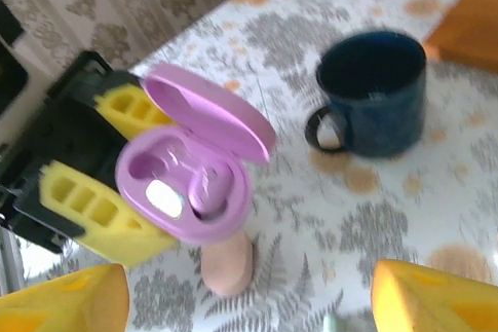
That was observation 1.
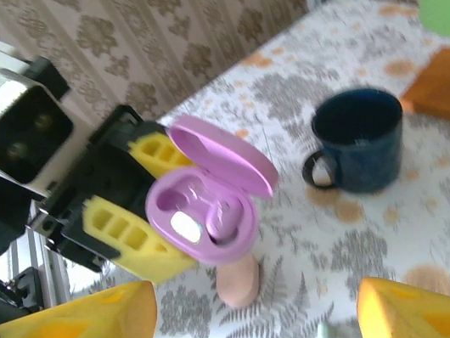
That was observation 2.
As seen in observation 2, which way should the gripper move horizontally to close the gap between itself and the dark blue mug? right
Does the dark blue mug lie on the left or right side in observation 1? right
